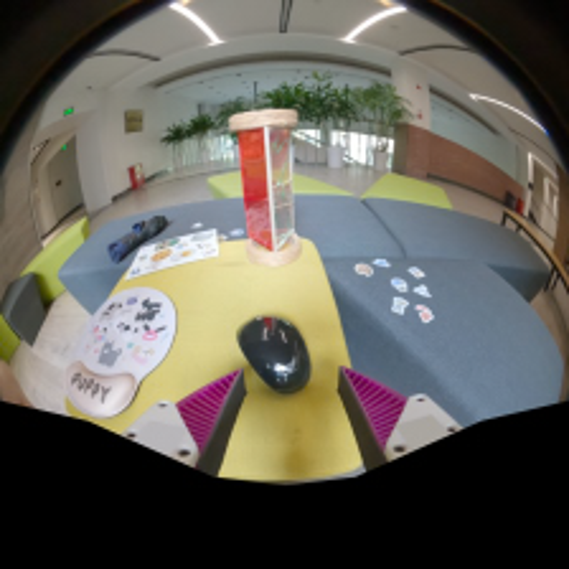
Calculate the distance from the black computer mouse at <275, 351> to the printed sheet at <123, 336>. In mm, please. Format: JSON Answer: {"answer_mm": 231}
Depth to the black computer mouse at <275, 351>, please. In mm, please. Format: JSON Answer: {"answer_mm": 196}
what depth is the surface at <306, 138> at
In mm, please. Format: JSON Answer: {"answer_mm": 3646}
How far away from the viewer does the surface at <171, 194> sit? In mm, please. Format: JSON Answer: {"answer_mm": 2836}
The printed sheet at <123, 336> and the surface at <262, 245>: how much farther off is the second one? In mm, please. Format: JSON Answer: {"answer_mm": 122}
Is the surface at <417, 313> more in the foreground than the surface at <140, 359>? Format: JSON Answer: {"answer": false}
